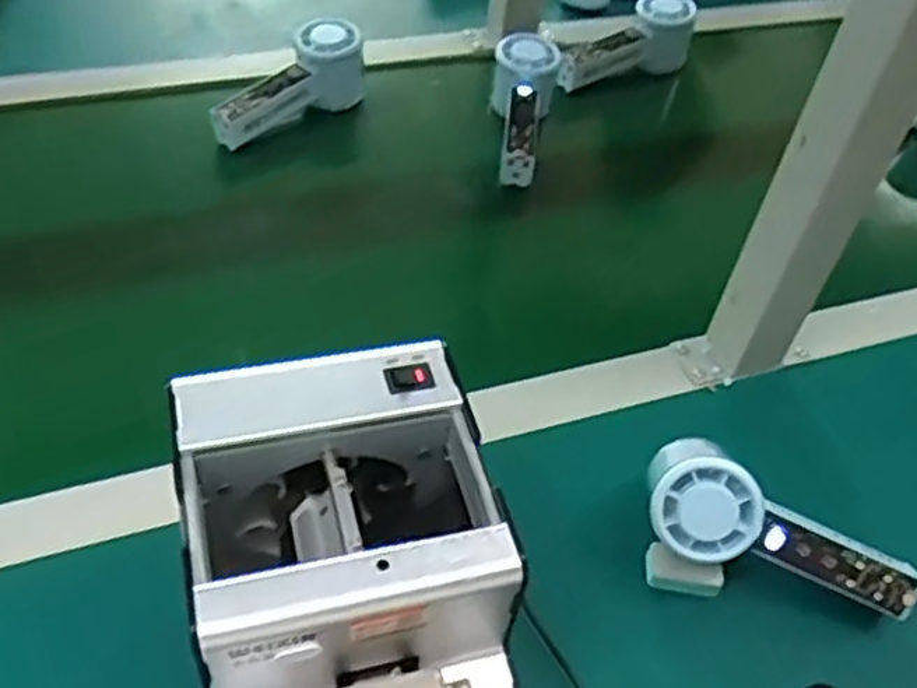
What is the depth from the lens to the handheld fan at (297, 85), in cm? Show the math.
Opposite edges: (209, 111), (363, 54)
True span parallel to the image plane ≈ 14.1 cm
Span in the image = √((363 - 209)² + (111 - 54)²) = 164 px
Focal length ≈ 900 px
Depth = focal length × true span / span in the image = 900 × 14.1 / 164 = 77.4 cm
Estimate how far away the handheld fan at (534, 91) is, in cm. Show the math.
Opposite edges: (530, 32), (513, 186)
True span parallel to the image plane ≈ 13.7 cm
Span in the image = √((530 - 513)² + (186 - 32)²) = 155 px
Depth = focal length × true span / span in the image = 900 × 13.7 / 155 = 79.5 cm
